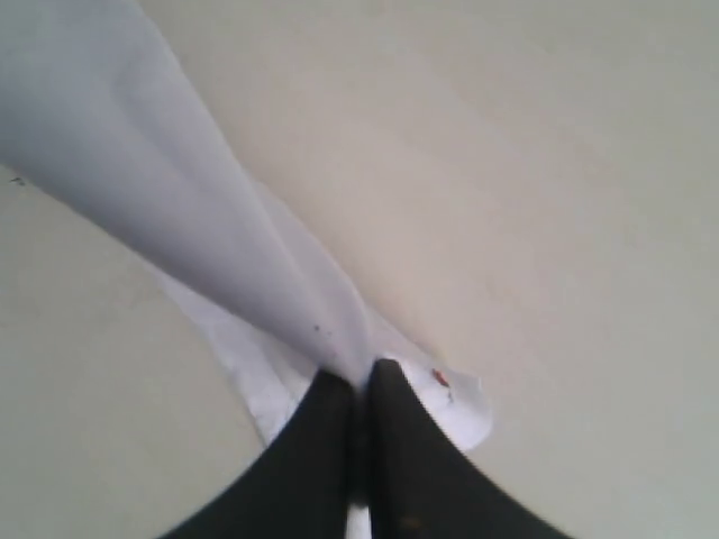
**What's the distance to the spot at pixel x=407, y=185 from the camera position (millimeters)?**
about 316 mm

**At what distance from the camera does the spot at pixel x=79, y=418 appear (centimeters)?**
about 29.5 cm

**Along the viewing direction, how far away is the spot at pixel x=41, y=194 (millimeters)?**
about 320 mm

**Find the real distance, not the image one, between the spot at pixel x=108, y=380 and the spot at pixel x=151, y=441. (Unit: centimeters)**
about 4.0 cm

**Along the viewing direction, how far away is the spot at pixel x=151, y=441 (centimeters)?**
about 29.2 cm

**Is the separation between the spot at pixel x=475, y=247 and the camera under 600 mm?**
yes

